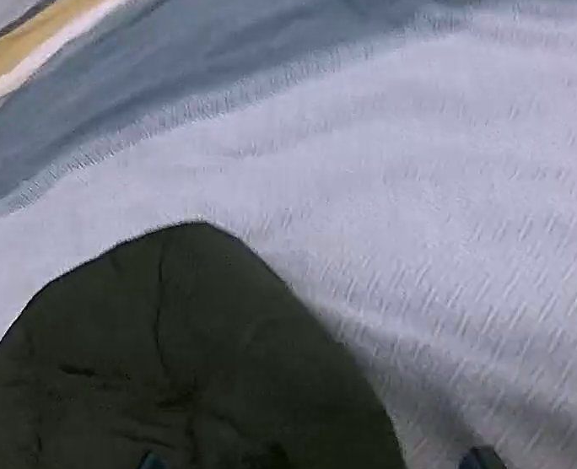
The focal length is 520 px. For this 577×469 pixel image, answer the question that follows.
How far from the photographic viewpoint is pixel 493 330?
0.183 metres

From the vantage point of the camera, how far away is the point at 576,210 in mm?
192

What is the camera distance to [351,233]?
0.798 feet

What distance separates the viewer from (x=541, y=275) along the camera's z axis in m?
0.185

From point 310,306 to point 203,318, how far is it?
5.2 centimetres

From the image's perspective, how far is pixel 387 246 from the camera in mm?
229

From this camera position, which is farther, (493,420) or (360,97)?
(360,97)

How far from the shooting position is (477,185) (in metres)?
0.224

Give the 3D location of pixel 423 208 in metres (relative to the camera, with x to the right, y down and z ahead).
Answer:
(0.061, -0.013, 0.231)

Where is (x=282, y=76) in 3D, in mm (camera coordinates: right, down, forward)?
(-5, -109, 344)

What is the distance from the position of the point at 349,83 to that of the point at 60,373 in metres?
0.228

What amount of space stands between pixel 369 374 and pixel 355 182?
0.333ft

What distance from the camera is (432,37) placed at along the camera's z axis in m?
0.297

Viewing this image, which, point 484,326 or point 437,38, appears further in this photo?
point 437,38

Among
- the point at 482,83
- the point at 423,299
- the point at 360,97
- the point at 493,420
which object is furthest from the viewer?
the point at 360,97

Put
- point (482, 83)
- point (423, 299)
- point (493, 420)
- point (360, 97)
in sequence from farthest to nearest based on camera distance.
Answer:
point (360, 97) > point (482, 83) > point (423, 299) > point (493, 420)

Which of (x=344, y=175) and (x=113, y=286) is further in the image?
(x=344, y=175)

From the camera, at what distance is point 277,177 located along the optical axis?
29.0 centimetres

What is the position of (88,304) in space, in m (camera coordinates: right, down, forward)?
(-0.095, 0.031, 0.232)

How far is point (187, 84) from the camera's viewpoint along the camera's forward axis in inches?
15.76

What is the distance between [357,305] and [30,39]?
2.702 feet

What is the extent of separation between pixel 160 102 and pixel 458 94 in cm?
24.4

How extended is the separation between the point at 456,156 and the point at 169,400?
0.169 metres
